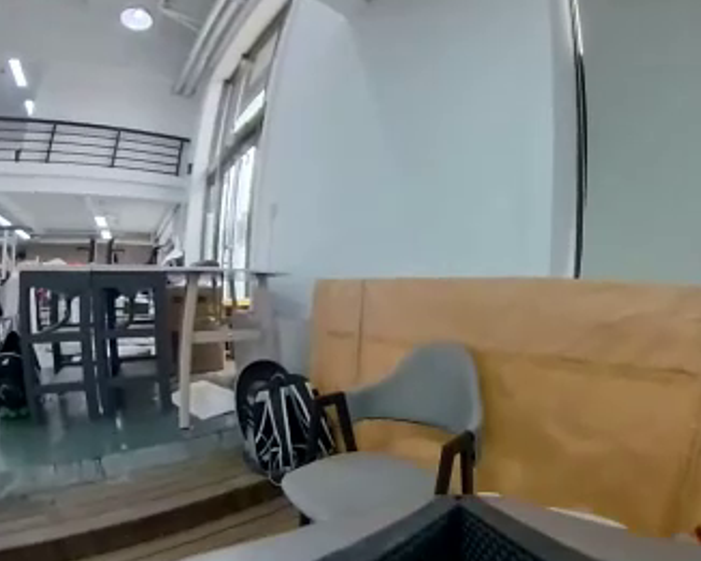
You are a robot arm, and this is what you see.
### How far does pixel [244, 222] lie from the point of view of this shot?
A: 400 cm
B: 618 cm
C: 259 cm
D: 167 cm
A: 400 cm

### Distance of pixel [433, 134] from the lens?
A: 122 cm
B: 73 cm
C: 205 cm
A: 122 cm

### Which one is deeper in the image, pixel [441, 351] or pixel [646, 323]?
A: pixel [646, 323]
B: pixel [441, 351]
B: pixel [441, 351]

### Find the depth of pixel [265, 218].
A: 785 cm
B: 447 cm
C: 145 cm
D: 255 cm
D: 255 cm

